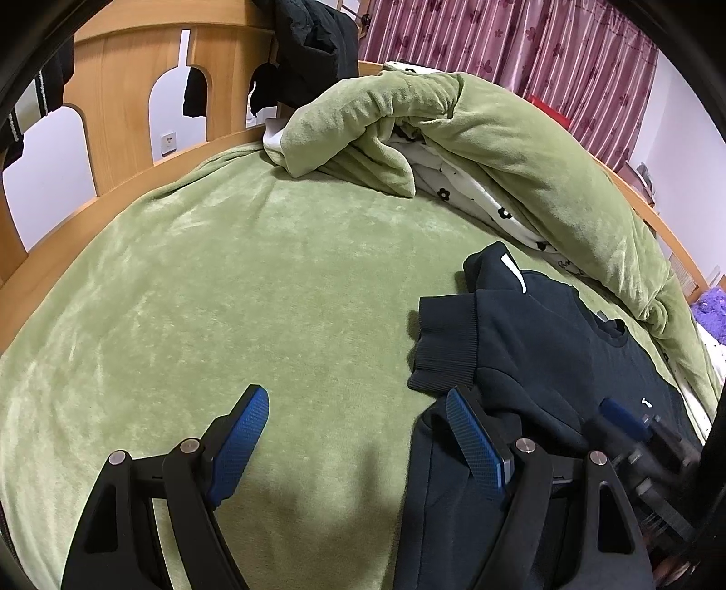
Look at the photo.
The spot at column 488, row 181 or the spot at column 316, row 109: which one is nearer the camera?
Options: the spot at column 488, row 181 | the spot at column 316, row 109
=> the spot at column 316, row 109
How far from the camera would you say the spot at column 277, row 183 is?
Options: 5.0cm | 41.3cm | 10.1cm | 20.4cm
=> 41.3cm
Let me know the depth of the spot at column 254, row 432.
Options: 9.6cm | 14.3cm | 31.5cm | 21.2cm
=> 9.6cm
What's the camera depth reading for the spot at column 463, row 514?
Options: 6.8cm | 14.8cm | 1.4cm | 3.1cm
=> 14.8cm
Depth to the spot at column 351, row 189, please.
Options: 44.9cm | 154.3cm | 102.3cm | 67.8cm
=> 44.9cm
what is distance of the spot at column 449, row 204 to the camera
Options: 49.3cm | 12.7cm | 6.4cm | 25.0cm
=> 49.3cm
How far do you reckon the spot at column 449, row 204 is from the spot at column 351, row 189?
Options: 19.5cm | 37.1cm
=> 19.5cm
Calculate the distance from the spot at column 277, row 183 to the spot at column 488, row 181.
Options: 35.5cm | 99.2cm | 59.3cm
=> 35.5cm
